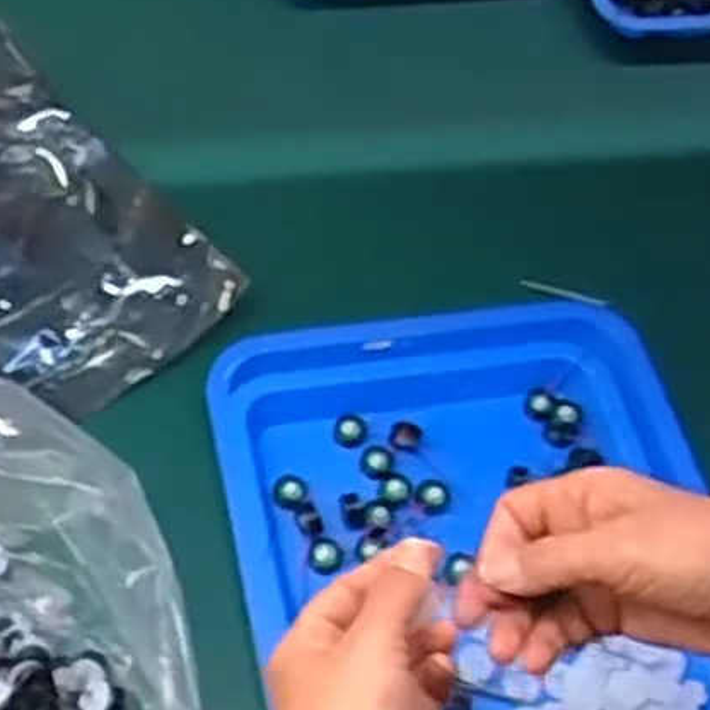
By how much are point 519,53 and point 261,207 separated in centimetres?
27.0

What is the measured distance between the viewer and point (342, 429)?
2.700 feet

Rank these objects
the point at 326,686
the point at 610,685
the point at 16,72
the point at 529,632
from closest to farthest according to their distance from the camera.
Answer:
1. the point at 326,686
2. the point at 529,632
3. the point at 610,685
4. the point at 16,72

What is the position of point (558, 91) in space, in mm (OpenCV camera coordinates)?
(164, -214, 1033)

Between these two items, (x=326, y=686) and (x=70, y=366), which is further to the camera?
(x=70, y=366)

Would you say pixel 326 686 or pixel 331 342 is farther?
pixel 331 342

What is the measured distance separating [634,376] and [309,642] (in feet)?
1.378

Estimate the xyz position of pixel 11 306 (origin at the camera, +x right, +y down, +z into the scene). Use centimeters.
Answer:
(-23.8, -3.4, 83.9)

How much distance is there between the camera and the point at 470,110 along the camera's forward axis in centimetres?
105.4

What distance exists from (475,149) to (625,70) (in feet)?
0.526

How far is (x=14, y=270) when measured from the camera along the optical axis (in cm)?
86.4

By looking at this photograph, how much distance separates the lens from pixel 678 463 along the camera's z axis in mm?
805

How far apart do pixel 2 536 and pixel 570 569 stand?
39.5 cm

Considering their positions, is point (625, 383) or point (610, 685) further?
point (625, 383)

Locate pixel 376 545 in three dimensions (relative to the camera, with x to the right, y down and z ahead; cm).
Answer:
(1.3, 12.0, 77.5)

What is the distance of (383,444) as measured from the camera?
2.704ft

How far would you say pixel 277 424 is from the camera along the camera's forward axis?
0.812m

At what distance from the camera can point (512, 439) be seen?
84.1 centimetres

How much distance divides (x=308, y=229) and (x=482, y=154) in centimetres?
15.0

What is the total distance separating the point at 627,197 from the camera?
104.8 centimetres

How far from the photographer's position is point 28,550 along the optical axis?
74.2cm

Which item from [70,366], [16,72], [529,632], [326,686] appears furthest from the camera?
[16,72]

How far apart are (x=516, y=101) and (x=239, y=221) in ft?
0.811
